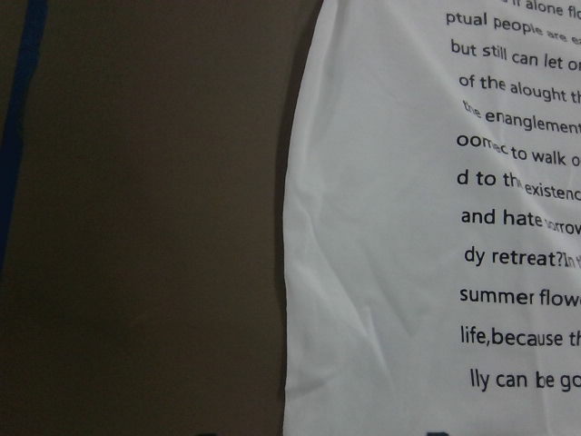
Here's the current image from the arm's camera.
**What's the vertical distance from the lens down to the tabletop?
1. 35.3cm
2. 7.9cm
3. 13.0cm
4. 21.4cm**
4

